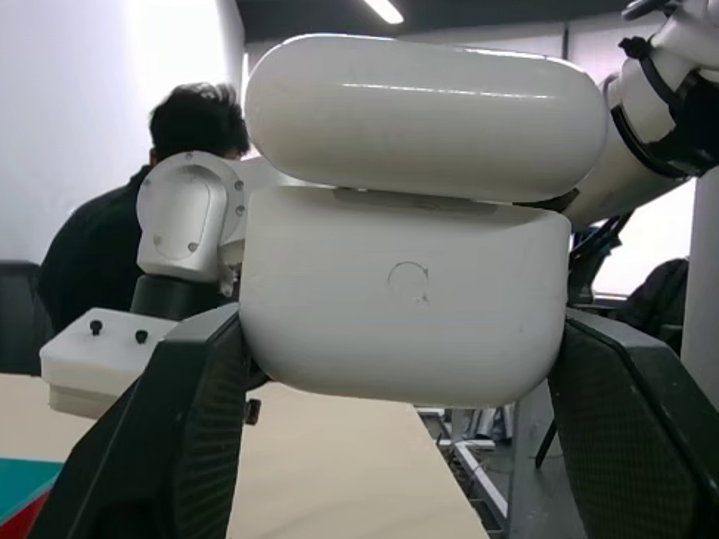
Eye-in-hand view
1. From the camera, how far is the spot at (471, 123) in cm? Round it.
8 centimetres
2. From this vantage point, how far off is the case @ (405, 293) in cm? Round it.
9 centimetres
3. What is the depth value of the spot at (515, 117) in cm? Round it.
8 centimetres
